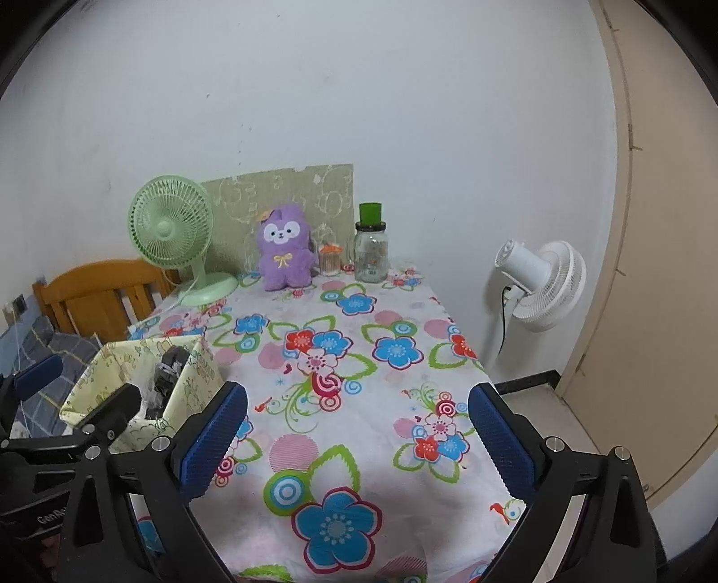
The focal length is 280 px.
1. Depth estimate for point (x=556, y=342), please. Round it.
1.05 metres.
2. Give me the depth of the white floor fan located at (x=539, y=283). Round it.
0.65 metres.
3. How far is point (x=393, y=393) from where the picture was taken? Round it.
0.36 metres.
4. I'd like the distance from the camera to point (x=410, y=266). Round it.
0.76 metres.
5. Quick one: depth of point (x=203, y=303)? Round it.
0.61 metres.
